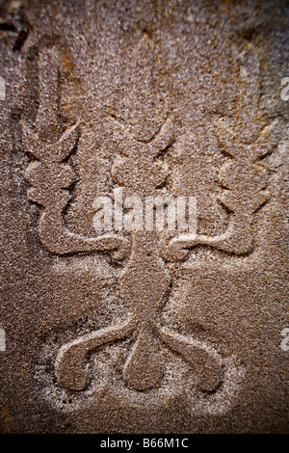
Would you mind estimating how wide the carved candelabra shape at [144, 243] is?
18.9 cm.
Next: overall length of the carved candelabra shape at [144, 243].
32.0 cm.
